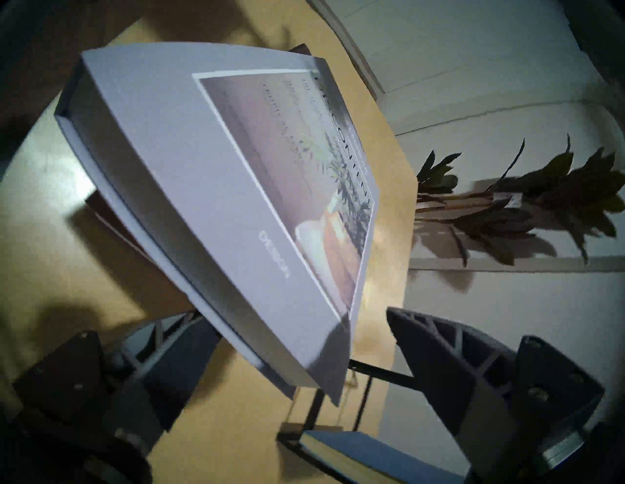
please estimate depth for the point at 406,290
roughly 149.9 cm

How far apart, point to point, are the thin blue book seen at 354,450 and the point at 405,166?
roughly 55.7 cm

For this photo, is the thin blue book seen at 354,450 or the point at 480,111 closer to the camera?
the thin blue book seen at 354,450

